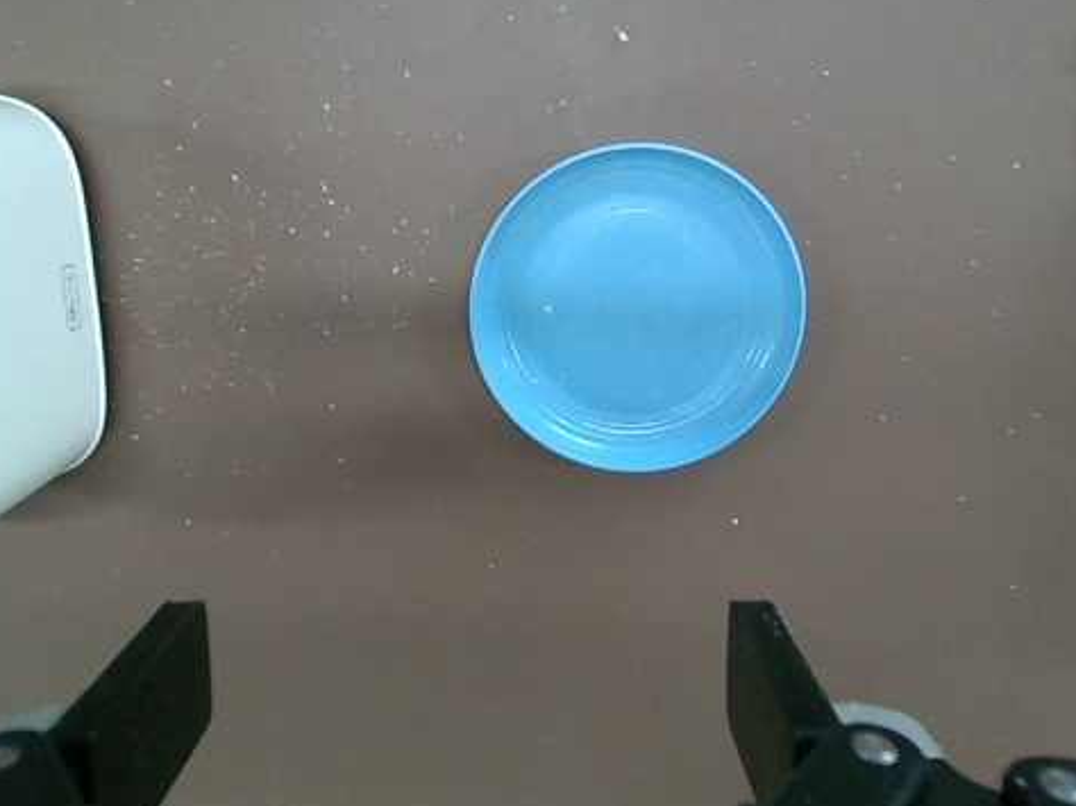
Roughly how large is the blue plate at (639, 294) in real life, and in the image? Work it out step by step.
Real span ≈ 19.7 cm
Opposite edges: (471, 307), (804, 307)
Apparent span = 804 − 471 = 333 px
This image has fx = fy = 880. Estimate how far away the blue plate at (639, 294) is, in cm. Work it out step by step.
Distance = focal length × real span / apparent span = 880 × 19.7 / 333 = 52.1 cm
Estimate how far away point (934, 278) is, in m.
0.540
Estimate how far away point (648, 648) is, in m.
0.583
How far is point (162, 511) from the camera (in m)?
0.565
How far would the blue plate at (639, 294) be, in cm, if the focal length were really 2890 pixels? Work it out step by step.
Distance = focal length × real span / apparent span = 2890 × 19.7 / 333 = 171.0 cm
